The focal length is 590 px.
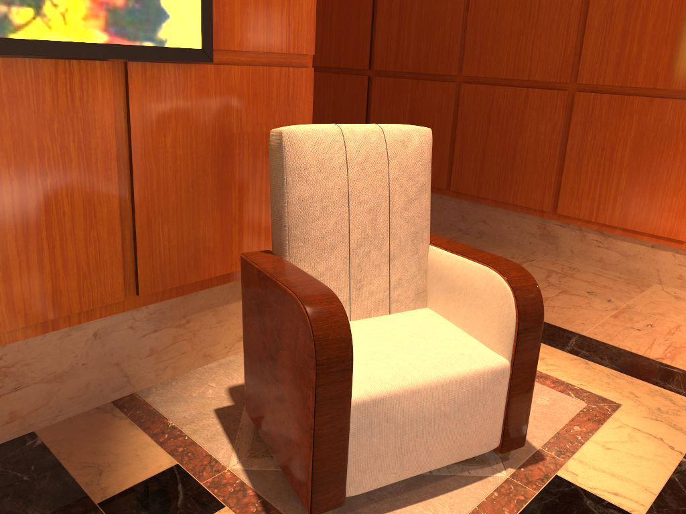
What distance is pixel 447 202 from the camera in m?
4.37

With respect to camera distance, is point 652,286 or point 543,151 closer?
point 652,286

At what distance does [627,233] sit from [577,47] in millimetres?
1139

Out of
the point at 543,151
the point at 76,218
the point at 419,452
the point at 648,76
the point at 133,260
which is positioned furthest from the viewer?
the point at 543,151

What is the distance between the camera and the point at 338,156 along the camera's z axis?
1.78m

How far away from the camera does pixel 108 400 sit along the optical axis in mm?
2019

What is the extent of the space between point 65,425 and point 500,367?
53.6 inches

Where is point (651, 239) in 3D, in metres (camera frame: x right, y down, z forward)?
(1.77, 0.04, 3.40)

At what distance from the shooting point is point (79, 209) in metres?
1.76

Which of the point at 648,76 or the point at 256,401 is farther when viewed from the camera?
the point at 648,76

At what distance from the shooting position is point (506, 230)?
13.4ft

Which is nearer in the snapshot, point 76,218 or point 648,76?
point 76,218

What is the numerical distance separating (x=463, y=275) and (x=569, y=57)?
227cm

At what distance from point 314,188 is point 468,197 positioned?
263cm

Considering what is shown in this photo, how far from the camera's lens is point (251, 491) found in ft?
5.39

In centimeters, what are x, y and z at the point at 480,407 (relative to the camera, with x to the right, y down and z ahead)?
(39, 49, 168)

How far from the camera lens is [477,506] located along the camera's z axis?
5.35 feet

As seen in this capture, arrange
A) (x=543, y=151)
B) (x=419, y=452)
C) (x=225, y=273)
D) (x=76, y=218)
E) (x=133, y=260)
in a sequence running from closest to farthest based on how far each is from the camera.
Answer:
(x=419, y=452) → (x=76, y=218) → (x=133, y=260) → (x=225, y=273) → (x=543, y=151)

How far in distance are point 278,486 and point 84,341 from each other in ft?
2.56

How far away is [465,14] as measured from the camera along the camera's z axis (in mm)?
3968

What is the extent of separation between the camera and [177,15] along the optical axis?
177cm

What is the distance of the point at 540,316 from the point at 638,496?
1.92ft

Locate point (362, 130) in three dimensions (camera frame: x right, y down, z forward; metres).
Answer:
(0.06, -0.32, 1.84)
